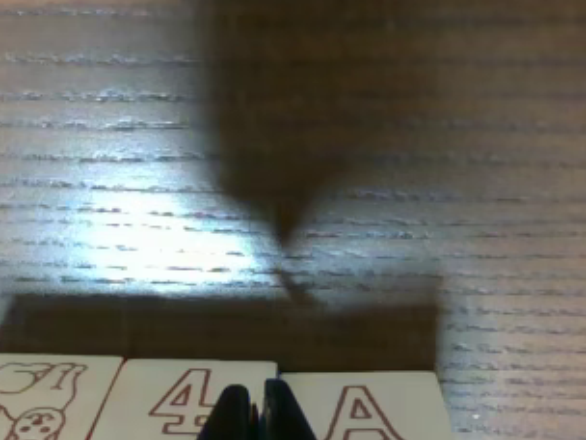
1. Judging from the image, how far is the spot at (399, 406) from the spot at (477, 6) in m? A rough figure will do. Format: JSON
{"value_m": 0.07}
2. I want to know how far the spot at (95, 10) is from the spot at (334, 149). (Unit: m) A rough figure will do. Format: JSON
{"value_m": 0.05}
3. From the camera, how far is the spot at (180, 118) in m? A rough figure will do. Format: JSON
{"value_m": 0.11}
4. how far between the spot at (18, 8) and the spot at (180, 118)
(Unit: m) A rough figure will do. Format: JSON
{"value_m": 0.03}
5. What is the distance between the camera and the spot at (477, 6) in m? A rough figure will do. Format: JSON
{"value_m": 0.10}
